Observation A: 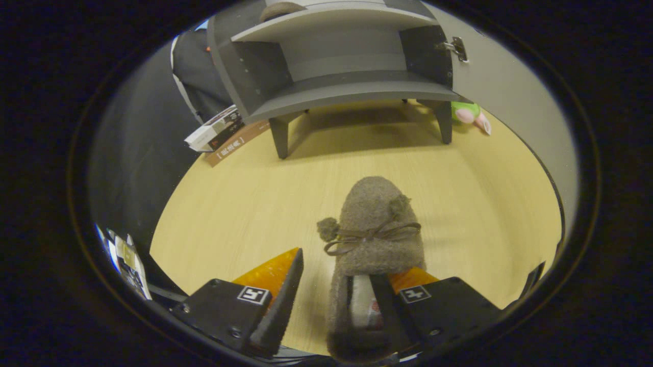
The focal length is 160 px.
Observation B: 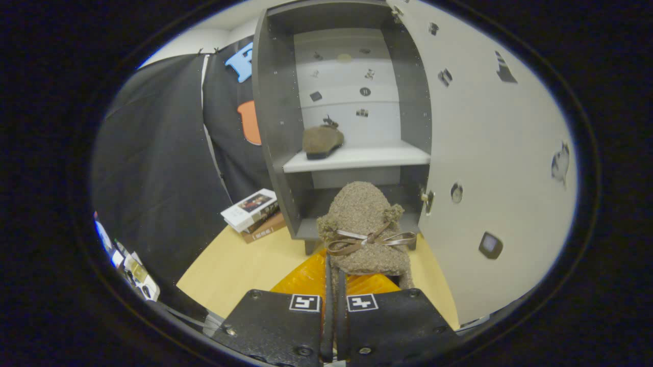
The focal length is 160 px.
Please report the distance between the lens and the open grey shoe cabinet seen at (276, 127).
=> The scene depth at the open grey shoe cabinet seen at (276, 127) is 13.6 in.
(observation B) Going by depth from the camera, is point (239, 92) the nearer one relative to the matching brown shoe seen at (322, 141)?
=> no
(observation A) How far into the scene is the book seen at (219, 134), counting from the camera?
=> The scene depth at the book seen at (219, 134) is 15.3 in.
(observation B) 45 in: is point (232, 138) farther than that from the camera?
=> no
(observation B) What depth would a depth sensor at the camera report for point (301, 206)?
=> The depth of point (301, 206) is 20.0 in.
